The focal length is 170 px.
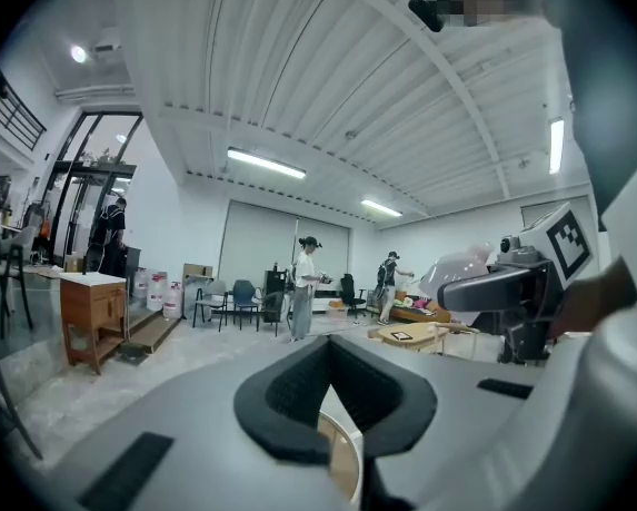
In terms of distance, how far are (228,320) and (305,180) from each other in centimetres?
313.1

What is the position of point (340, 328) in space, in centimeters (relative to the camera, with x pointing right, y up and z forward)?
(42.4, -142.9, 310.0)

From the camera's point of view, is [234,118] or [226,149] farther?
[226,149]

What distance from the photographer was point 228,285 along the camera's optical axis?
11.492 ft

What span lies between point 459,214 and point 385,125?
2.888m

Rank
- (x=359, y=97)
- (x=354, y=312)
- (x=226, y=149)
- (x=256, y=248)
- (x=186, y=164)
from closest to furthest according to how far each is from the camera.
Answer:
(x=359, y=97) < (x=226, y=149) < (x=186, y=164) < (x=256, y=248) < (x=354, y=312)

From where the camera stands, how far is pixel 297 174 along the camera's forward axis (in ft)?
7.726

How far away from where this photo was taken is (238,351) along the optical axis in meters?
1.832

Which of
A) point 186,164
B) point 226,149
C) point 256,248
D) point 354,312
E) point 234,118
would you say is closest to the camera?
point 234,118

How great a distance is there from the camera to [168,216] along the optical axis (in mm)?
2801

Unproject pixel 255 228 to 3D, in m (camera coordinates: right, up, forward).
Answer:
(-1.508, 0.627, 3.822)

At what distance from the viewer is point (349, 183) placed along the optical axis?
10.047 feet

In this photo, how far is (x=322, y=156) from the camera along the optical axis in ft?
7.413

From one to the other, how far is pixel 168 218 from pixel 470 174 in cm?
578.2

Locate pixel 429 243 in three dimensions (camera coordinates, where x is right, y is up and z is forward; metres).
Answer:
(2.755, 0.285, 3.680)

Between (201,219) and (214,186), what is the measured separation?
2.622 ft

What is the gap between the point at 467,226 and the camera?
289.0 cm

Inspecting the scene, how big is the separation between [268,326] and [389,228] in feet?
13.699

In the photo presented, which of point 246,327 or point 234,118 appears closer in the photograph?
point 234,118

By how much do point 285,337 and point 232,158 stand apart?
10.306 feet

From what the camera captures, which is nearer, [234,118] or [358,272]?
[234,118]

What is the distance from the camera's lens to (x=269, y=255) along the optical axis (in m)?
3.951

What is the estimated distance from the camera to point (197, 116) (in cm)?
144.3
